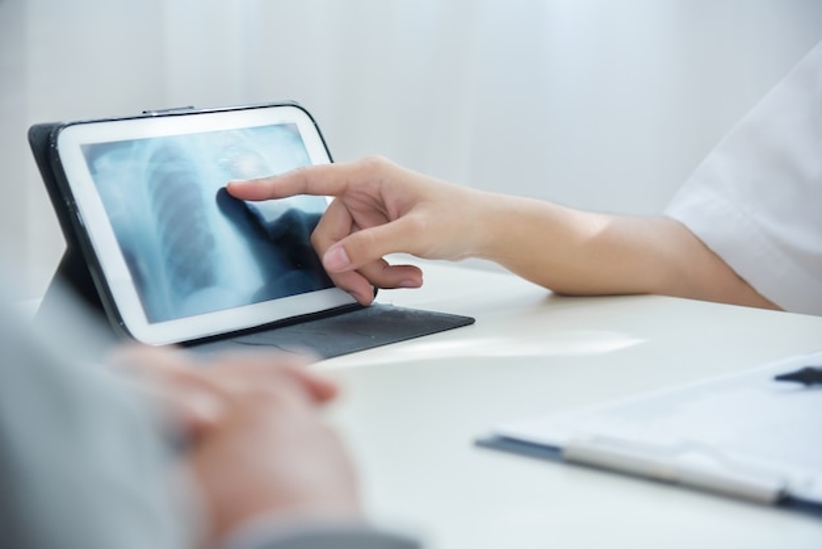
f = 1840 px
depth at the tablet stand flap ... 116.3 centimetres
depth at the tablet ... 114.9 centimetres
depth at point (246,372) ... 77.2 centimetres
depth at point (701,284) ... 141.8 centimetres
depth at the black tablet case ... 115.4 centimetres
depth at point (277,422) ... 74.0 centimetres
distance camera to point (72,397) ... 65.6 centimetres
